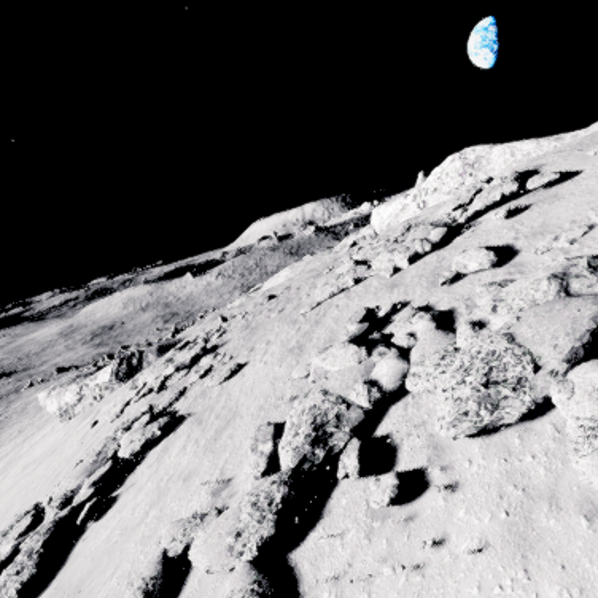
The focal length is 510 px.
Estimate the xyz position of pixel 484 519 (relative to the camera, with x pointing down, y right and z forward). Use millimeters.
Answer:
(2523, 2151, 5860)

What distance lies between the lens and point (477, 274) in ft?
34.7

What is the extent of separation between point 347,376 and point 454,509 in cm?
358

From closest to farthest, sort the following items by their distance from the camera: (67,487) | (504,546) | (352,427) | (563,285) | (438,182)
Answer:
(504,546)
(563,285)
(352,427)
(67,487)
(438,182)

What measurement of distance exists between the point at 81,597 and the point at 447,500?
7258 mm

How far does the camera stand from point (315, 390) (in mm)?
9909

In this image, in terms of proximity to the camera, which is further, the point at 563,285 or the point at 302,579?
the point at 563,285

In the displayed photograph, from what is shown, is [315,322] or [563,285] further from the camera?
[315,322]

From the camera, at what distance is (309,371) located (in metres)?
11.5

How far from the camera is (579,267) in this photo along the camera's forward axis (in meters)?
7.68

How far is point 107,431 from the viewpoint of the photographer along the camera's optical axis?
20.2 m

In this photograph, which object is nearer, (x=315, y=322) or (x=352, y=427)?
(x=352, y=427)

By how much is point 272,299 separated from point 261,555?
17131mm

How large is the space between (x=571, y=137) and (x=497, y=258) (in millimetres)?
12249

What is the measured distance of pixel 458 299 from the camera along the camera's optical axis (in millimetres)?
9984

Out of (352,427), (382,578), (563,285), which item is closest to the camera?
(382,578)

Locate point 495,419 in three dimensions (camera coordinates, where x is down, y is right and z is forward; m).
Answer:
(1.56, 2.58, 6.55)

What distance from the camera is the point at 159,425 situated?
14305mm

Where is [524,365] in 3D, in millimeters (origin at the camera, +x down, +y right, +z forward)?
(889, 3068, 6737)

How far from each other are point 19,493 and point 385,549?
20.2m

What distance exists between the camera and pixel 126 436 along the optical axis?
50.0ft

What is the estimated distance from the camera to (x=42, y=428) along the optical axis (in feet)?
130

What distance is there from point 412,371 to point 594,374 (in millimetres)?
3053
